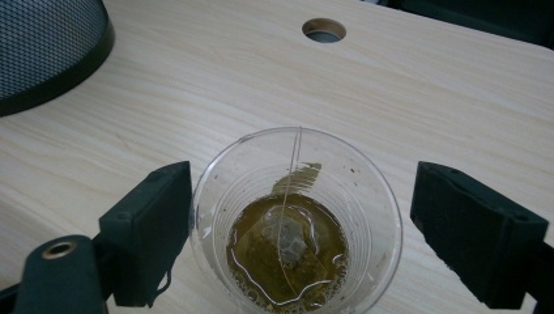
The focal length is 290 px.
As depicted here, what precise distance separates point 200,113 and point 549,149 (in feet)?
0.95

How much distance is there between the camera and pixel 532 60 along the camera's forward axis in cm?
29.6

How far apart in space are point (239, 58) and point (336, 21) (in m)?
0.13

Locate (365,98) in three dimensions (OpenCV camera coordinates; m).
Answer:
(0.081, -0.053, 0.258)

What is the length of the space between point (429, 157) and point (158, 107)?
22.7 centimetres

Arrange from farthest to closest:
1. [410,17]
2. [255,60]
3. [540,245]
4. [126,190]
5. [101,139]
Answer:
[410,17] → [255,60] → [101,139] → [126,190] → [540,245]

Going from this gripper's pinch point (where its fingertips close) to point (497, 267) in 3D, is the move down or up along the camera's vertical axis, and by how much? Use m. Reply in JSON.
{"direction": "down", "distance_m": 0.020}

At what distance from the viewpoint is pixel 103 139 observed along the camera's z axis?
0.23 m

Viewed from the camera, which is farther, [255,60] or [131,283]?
[255,60]

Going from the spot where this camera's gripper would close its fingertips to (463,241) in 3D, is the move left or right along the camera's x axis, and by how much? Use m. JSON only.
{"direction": "right", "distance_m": 0.042}

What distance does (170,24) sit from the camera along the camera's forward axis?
31.6 centimetres

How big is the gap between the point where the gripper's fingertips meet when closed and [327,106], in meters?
0.15

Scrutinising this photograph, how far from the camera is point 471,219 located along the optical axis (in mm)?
73

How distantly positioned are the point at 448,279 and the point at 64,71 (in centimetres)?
33.3

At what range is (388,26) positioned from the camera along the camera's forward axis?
1.068 ft

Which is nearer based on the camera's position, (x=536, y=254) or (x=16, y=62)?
(x=536, y=254)

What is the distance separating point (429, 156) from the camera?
0.22m

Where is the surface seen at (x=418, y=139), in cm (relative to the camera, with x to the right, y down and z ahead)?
(11.7, -1.4, 23.3)

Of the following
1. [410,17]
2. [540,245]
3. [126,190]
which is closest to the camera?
[540,245]

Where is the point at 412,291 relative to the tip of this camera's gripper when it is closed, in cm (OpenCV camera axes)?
(7.2, 7.3, 5.5)

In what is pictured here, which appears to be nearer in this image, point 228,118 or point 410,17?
point 228,118

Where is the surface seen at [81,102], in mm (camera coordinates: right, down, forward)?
(-170, -47, 246)

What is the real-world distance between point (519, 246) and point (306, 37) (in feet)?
0.95

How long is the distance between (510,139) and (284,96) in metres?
0.19

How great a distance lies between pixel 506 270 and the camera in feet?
0.22

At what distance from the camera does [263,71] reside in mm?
275

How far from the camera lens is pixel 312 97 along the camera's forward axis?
257 millimetres
